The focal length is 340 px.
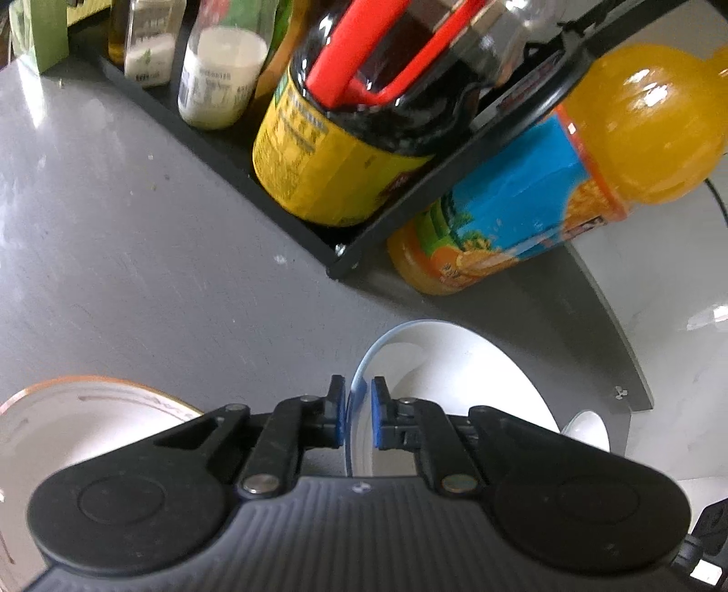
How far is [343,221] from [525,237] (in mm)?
109

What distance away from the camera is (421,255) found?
228mm

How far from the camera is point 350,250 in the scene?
0.198 meters

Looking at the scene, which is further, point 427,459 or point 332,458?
point 332,458

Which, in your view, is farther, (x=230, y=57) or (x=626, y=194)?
(x=230, y=57)

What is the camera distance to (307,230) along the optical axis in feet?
0.667

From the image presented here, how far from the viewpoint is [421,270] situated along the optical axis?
0.237 meters

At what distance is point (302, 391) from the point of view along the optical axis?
203 millimetres

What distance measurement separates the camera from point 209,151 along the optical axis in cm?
19.2

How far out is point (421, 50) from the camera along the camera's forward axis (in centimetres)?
11.2

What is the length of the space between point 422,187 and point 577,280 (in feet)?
1.061

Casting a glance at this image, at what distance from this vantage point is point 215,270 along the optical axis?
0.195 meters

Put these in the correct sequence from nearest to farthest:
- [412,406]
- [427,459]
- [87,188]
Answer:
[427,459], [412,406], [87,188]

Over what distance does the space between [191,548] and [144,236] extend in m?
0.193

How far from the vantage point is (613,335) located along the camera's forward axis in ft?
1.242

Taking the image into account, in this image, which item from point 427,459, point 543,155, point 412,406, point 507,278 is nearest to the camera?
point 427,459

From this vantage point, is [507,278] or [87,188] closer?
[87,188]

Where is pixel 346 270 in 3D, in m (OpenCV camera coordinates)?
(-0.011, -0.022, 0.218)

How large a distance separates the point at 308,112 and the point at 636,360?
0.555m

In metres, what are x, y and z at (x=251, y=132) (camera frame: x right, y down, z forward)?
(-0.081, -0.125, 0.213)

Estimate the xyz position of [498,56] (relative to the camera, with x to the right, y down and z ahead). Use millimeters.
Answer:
(59, -107, 108)

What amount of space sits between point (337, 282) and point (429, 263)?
6.5cm

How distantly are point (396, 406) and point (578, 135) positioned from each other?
143 mm
